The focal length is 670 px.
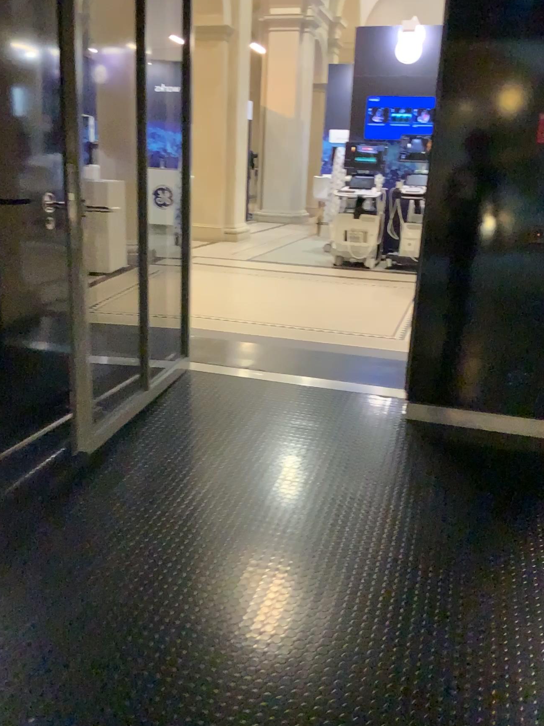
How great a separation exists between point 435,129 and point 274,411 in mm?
1625

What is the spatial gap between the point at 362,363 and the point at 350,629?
97.3 inches

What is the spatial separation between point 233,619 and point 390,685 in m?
0.51

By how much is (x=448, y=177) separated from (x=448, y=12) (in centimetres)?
71

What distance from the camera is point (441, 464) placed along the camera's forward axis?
3.05m

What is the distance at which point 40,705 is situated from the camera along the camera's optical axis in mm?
1770

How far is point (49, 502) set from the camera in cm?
265

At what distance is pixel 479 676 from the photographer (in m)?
1.91

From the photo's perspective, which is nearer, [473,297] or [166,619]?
[166,619]

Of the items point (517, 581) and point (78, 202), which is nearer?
point (517, 581)

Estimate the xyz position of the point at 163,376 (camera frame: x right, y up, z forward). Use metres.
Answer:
(-0.61, -0.07, 3.76)

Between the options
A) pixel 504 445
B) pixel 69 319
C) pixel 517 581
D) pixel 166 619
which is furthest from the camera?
pixel 504 445

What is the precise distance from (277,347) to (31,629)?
290cm

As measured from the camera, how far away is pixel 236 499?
274 cm

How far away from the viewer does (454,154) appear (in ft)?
10.3

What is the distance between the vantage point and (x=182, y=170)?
380 centimetres

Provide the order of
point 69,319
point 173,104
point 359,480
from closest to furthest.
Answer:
1. point 69,319
2. point 359,480
3. point 173,104

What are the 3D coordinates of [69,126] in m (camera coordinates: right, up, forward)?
(-0.76, 0.88, 2.47)

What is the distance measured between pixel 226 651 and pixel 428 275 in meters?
2.11

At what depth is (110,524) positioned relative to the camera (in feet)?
8.34

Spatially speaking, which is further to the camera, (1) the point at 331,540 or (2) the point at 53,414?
(2) the point at 53,414

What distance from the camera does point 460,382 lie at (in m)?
3.42

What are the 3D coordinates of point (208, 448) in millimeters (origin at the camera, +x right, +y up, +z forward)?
(-299, -401, 3151)
